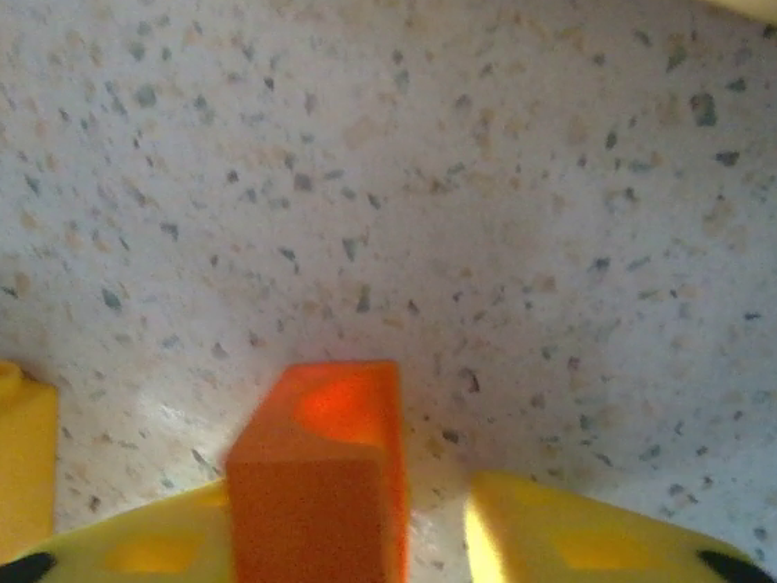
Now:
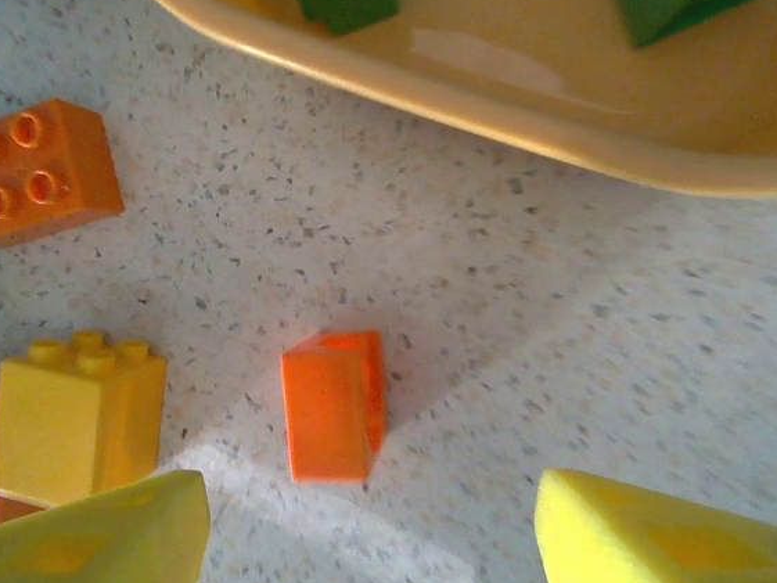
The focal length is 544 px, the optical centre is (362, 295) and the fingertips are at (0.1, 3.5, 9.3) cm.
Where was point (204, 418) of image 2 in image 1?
[126, 484]
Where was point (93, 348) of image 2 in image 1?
out of view
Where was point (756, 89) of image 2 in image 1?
out of view
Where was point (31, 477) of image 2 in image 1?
out of view
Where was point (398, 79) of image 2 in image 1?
out of view
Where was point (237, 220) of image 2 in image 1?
[172, 156]
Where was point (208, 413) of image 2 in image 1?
[132, 476]
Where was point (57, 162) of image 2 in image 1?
out of view
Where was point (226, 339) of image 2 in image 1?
[158, 362]
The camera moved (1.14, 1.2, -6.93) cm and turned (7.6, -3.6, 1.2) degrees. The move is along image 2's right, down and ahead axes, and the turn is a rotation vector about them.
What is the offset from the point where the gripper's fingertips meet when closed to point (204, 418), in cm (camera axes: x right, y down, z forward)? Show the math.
Match in image 1: (126, 484)
Lens distortion: small
Without the rotation = (126, 484) rotated by (-7.6, 3.6, -1.2) degrees = (158, 568)
Shift in y = 568 − 418 = 150 px
Pixels from centre = 568 − 295 = 273 px
Depth = (focal length × move down − pixels from centre × move ahead) ÷ shift = (544 × 1.2 − 273 × (-6.93)) ÷ 150 = (652.8 − (-1891.89)) ÷ 150 = 2544.69 ÷ 150 = 17.0 cm
Right of the camera = (x − centre x) × depth ÷ focal length = (204 − 362) × 17.0 ÷ 544 = -4.9 cm
Down from the camera = (y − centre y) × depth ÷ focal length = (418 − 295) × 17.0 ÷ 544 = 3.8 cm
From the fingertips = (right, down, depth) − fingertips = (-4.9, 3.8, 17.0) − (0.1, 3.5, 9.3) = (-5.0, 0.3, 7.7) cm
Would the fingertips close on that exact spot? no
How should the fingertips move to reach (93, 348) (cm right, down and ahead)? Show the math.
Match in image 1: out of view, so can't triangulate
Depth by eye ≈ 16.1 cm
Right of the camera = (x − centre x) × depth ÷ focal length = (93 − 362) × 16.1 ÷ 544 = -8.0 cm
Down from the camera = (y − centre y) × depth ÷ focal length = (348 − 295) × 16.1 ÷ 544 = 1.6 cm
From the fingertips = (right, down, depth) − fingertips = (-8.0, 1.6, 16.1) − (0.1, 3.5, 9.3) = (-8.1, -1.9, 6.8) cm
Would the fingertips close on that exact spot? no
